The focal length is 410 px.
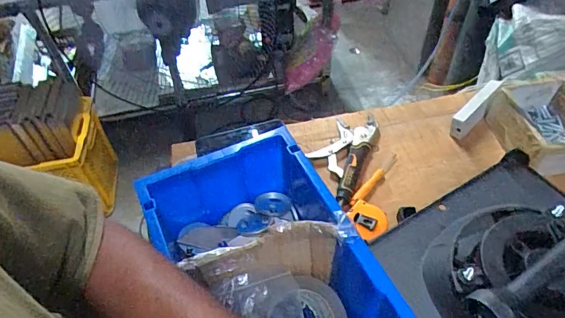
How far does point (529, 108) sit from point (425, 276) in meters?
0.453

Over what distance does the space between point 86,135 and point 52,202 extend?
135.4 cm

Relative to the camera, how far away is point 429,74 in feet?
6.201

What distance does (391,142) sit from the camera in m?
0.771

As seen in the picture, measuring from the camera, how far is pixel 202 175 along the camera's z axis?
0.531 metres

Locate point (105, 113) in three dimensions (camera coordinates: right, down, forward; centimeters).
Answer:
(-72.5, -18.6, 169.5)

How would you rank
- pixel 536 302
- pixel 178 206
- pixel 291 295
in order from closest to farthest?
pixel 536 302, pixel 291 295, pixel 178 206

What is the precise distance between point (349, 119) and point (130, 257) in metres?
0.560

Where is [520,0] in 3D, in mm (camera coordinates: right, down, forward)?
(703, -468, 1221)

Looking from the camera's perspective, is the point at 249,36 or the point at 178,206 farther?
the point at 249,36

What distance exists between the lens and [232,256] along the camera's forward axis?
1.422 ft

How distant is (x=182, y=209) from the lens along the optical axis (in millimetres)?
550

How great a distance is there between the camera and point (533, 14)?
3.746 feet

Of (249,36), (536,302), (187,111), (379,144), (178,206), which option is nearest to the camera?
(536,302)

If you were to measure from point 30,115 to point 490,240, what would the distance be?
4.669 ft

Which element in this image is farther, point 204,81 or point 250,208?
point 204,81

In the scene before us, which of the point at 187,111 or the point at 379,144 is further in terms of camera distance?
the point at 187,111

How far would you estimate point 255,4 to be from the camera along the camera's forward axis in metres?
1.589

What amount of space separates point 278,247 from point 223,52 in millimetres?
1525

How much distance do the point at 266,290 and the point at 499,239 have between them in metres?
0.267

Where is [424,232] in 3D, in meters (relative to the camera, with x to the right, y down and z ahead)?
(0.182, 0.094, 0.530)

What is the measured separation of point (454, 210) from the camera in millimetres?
557

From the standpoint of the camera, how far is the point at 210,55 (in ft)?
6.317
